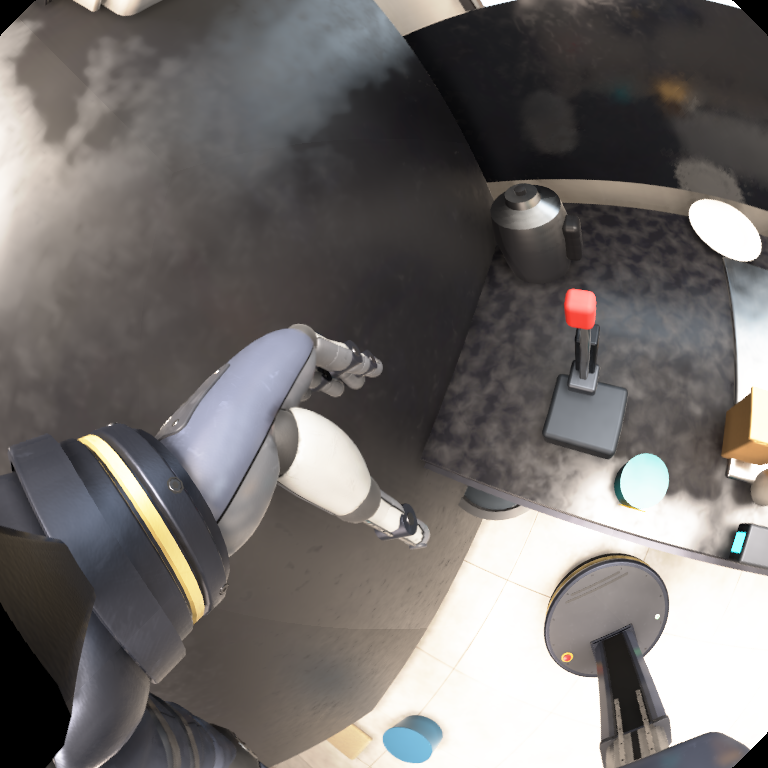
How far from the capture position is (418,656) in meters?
1.25

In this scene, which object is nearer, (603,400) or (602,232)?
(603,400)

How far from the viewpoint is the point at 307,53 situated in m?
0.27

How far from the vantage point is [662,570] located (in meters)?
0.82

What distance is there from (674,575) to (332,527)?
1533mm

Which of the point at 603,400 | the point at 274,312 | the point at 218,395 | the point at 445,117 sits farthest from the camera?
the point at 445,117

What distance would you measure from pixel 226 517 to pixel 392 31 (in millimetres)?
840

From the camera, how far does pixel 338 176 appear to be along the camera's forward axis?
1.303ft

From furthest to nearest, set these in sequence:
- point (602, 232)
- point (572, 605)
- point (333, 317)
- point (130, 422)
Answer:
point (572, 605) > point (602, 232) > point (333, 317) > point (130, 422)

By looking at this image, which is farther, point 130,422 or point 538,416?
point 538,416

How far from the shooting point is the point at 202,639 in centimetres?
34.9

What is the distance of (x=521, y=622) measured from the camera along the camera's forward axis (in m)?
1.08

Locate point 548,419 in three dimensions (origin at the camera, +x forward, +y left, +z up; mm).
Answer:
(555, -324, -70)

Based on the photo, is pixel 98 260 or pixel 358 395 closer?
pixel 98 260

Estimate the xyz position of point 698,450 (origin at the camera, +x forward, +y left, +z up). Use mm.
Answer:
(394, -640, -135)

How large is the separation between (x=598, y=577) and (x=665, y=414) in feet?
2.61

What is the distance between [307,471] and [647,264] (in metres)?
0.92

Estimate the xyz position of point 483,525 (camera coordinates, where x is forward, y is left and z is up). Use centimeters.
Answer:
(140.0, -49.8, -70.8)

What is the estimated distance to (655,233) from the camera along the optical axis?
0.57m

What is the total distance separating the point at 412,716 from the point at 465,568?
40.94 inches

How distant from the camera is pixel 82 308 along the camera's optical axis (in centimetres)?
19.9

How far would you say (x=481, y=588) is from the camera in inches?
49.86

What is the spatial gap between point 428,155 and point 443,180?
0.07 metres
